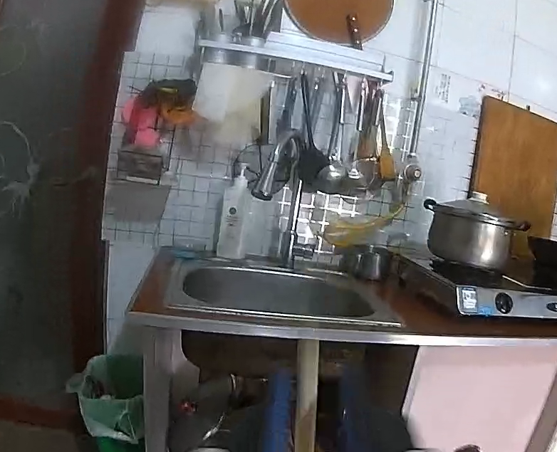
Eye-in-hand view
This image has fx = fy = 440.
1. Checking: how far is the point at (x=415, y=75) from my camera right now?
4.6 ft
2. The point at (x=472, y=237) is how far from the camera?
3.5 ft
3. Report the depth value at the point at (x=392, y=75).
4.4 ft
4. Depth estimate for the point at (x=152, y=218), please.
4.4 ft
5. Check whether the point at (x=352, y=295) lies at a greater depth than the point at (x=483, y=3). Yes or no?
no
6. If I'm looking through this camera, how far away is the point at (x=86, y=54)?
4.1 ft
